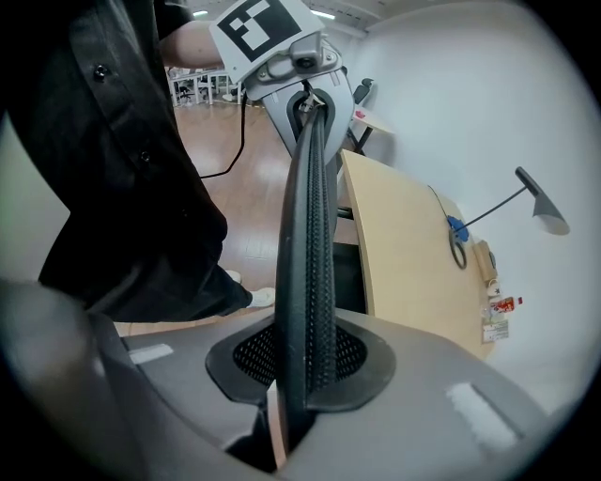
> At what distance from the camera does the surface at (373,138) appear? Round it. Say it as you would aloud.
one hundred eighty-seven centimetres
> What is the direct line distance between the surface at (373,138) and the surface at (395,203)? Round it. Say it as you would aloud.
two hundred fifteen centimetres
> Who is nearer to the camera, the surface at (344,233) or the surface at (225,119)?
the surface at (344,233)
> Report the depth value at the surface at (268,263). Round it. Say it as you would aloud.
one hundred six centimetres
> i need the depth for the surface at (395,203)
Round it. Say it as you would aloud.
forty-seven centimetres
